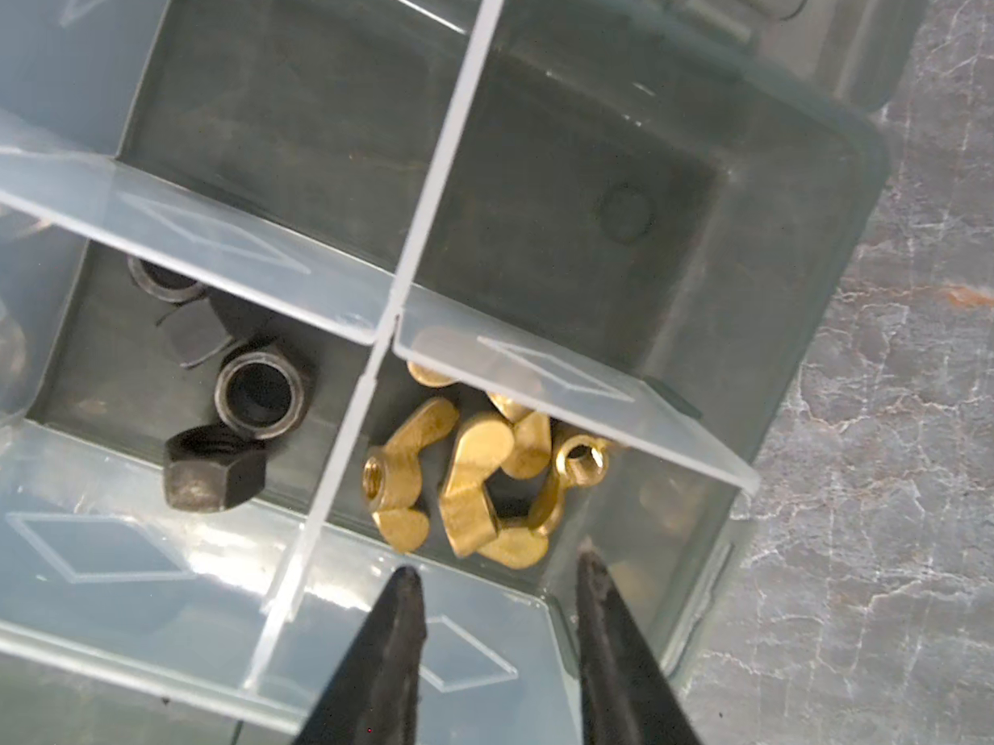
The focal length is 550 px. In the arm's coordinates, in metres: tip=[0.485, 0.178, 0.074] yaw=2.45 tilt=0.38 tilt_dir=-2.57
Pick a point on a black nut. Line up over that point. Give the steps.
Black nut: pixel (215, 463)
Going straight down, the gripper lands at: (484, 490)
Gap right in the image: about -0.063 m
Gap up in the image: about 0.012 m
Image right, in the arm's axes = (cos(yaw), sin(yaw)) = (cos(2.45), sin(2.45)) = (-0.770, 0.638)
Image up, in the arm's axes = (-sin(yaw), cos(yaw)) = (-0.638, -0.770)
Move = gap right * image right + gap up * image up = -0.063 * (-0.770, 0.638) + 0.012 * (-0.638, -0.770) = (0.041, -0.049) m
New position = tip + move = (0.485, 0.178) + (0.041, -0.049) = (0.526, 0.129) m
Distance to move = sqrt(0.041^2 + (-0.049)^2) = 0.064 m
Already lined up (within 0.02 m)? 0.064 >= 0.02, so no
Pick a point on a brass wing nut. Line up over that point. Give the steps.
Brass wing nut: pixel (392, 466)
Going straight down, the gripper lands at: (484, 490)
Gap right in the image: about -0.024 m
Gap up in the image: about 0.006 m
Image right, in the arm's axes = (cos(yaw), sin(yaw)) = (cos(2.45), sin(2.45)) = (-0.770, 0.638)
Image up, in the arm's axes = (-sin(yaw), cos(yaw)) = (-0.638, -0.770)
Move = gap right * image right + gap up * image up = -0.024 * (-0.770, 0.638) + 0.006 * (-0.638, -0.770) = (0.015, -0.020) m
New position = tip + move = (0.485, 0.178) + (0.015, -0.020) = (0.500, 0.158) m
Distance to move = sqrt(0.015^2 + (-0.020)^2) = 0.025 m
Already lined up (within 0.02 m)? 0.025 >= 0.02, so no
